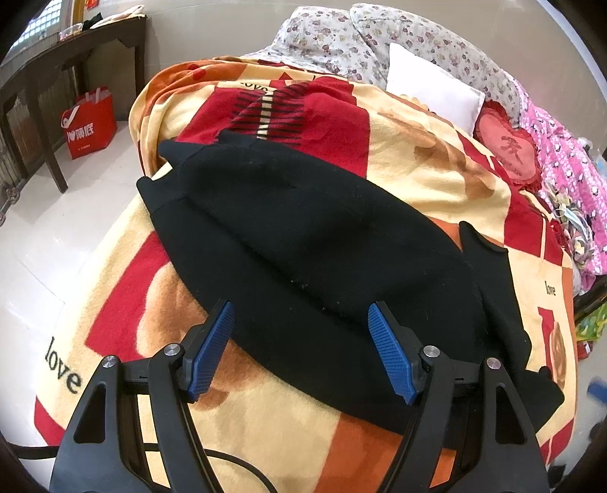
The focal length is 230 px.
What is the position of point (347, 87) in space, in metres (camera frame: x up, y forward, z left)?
(0.260, 0.308, -0.076)

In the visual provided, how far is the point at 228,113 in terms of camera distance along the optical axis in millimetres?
249

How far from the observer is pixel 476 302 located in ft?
0.44

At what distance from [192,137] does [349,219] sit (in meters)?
0.22

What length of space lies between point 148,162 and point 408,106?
0.49 metres

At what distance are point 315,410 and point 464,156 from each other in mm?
340

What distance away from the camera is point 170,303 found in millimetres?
143

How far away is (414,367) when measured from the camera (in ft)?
0.22

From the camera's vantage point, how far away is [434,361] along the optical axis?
0.214ft

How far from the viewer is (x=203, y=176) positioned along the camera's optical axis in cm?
16.0

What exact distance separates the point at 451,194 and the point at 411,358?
0.863 ft

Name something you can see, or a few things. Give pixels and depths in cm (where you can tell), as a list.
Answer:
- white pillow [432,91]: 54.5 cm
- floor [45,235]
- red shopping bag [89,126]
- fleece blanket [436,159]: 25.0 cm
- black pants [311,242]: 14.8 cm
- dark wooden table [57,72]

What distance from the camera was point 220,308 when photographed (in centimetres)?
10.4

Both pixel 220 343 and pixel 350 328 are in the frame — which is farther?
pixel 350 328

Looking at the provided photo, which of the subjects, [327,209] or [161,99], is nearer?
[327,209]

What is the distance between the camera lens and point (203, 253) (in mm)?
152

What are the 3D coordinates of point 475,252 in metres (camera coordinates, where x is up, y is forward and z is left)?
(-0.005, 0.228, -0.215)

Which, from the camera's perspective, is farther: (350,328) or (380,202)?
(380,202)
